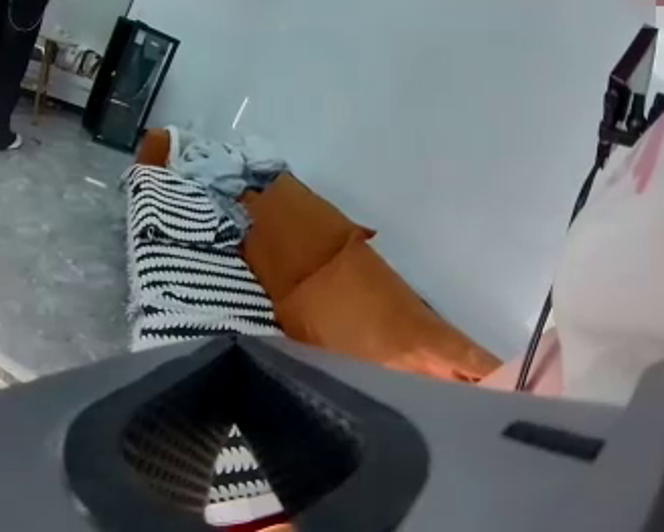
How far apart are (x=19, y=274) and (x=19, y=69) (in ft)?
3.721

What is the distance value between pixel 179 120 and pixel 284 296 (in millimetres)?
2327

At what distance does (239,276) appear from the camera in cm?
95.8

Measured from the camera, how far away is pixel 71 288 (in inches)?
33.89

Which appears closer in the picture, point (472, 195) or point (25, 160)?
point (472, 195)

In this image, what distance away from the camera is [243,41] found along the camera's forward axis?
2148 mm

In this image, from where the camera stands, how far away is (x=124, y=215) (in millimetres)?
1341

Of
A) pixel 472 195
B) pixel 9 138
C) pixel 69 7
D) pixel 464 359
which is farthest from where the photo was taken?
pixel 69 7

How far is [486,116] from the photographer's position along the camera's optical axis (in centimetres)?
82.4

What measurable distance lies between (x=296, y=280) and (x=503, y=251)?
557 millimetres

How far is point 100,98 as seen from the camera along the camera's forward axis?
1598 millimetres

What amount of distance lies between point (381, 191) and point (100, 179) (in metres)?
1.592

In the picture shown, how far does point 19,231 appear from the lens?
807 millimetres

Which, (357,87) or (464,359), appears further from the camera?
(357,87)

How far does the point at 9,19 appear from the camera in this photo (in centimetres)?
55.8

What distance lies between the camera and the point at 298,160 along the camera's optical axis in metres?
1.383

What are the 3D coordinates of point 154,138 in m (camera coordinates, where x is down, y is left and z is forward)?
(-0.590, 0.820, 1.178)

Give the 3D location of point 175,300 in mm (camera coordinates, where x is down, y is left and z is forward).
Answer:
(100, 377, 697)

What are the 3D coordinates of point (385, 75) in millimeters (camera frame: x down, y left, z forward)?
(-720, -251, 1079)

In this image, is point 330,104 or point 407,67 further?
point 330,104

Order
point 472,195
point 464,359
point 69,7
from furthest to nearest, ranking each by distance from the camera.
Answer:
point 69,7 → point 472,195 → point 464,359

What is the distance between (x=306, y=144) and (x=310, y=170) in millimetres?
152

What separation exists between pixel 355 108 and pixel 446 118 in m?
0.416
